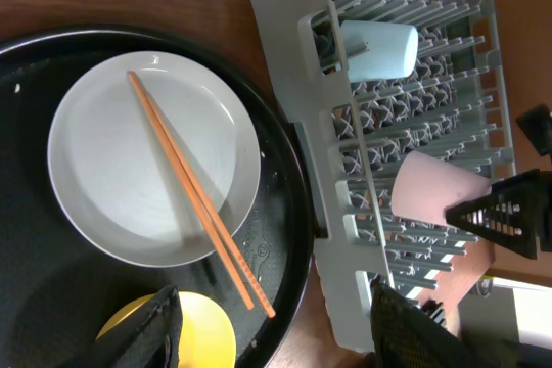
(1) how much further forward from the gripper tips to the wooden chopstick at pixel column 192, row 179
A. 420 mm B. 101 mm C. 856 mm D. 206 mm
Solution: D
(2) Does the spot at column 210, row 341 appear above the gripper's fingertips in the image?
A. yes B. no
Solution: B
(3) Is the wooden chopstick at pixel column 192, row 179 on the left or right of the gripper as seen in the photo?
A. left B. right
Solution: A
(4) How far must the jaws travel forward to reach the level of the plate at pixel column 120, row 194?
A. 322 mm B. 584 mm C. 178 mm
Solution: C
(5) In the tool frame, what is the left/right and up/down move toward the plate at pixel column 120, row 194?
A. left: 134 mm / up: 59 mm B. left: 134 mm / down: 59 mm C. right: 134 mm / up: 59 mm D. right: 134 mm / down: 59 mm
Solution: B
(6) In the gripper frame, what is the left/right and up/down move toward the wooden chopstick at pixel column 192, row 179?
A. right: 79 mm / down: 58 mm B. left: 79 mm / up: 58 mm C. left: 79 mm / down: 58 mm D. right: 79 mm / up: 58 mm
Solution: C
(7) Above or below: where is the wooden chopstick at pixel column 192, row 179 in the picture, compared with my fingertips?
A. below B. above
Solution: B
